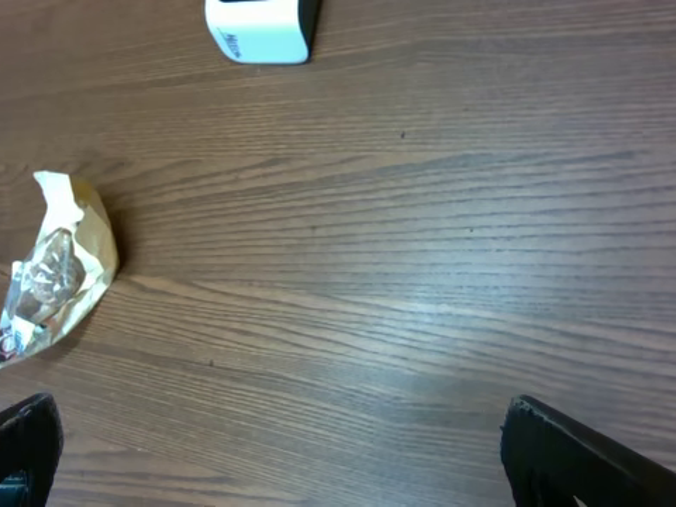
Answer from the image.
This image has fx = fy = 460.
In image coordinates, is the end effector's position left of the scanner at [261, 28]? No.
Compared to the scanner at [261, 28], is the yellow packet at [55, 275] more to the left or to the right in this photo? Left.
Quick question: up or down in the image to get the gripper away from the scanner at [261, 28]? Down.
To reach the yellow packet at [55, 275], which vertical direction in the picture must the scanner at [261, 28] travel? Down.
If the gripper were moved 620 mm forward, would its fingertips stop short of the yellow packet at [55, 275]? No.
